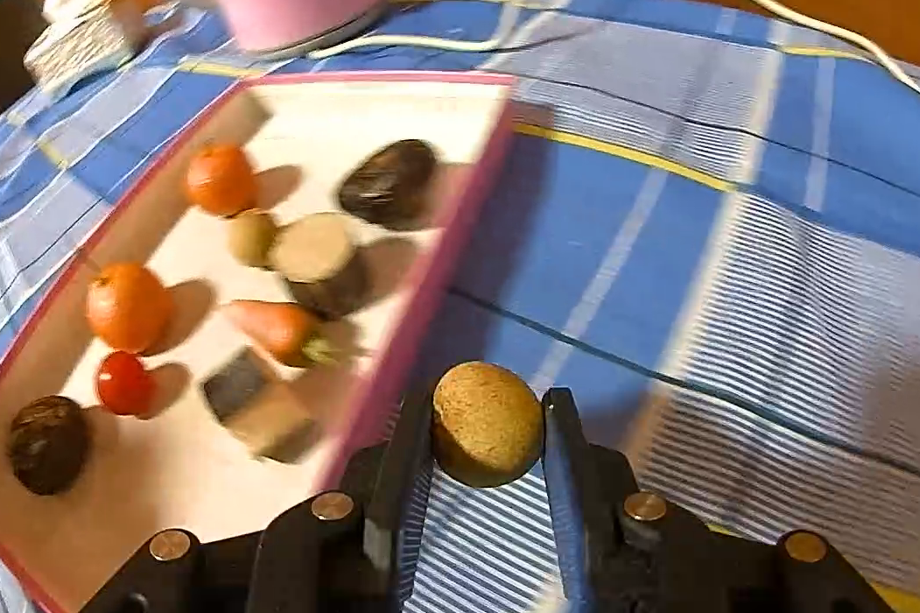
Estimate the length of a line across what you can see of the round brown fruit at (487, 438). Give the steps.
Physical size ~ 2.7 cm
Edges: (487, 363), (487, 488)
Apparent size = 488 - 363 = 125 px
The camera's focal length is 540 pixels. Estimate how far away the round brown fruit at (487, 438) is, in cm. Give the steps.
Depth = focal length * physical size / apparent size = 540 * 2.7 / 125 = 11.7 cm
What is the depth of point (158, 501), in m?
0.158
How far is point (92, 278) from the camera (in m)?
0.225
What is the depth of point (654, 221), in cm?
22.7
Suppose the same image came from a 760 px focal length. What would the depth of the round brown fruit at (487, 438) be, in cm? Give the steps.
Depth = focal length * physical size / apparent size = 760 * 2.7 / 125 = 16.4 cm
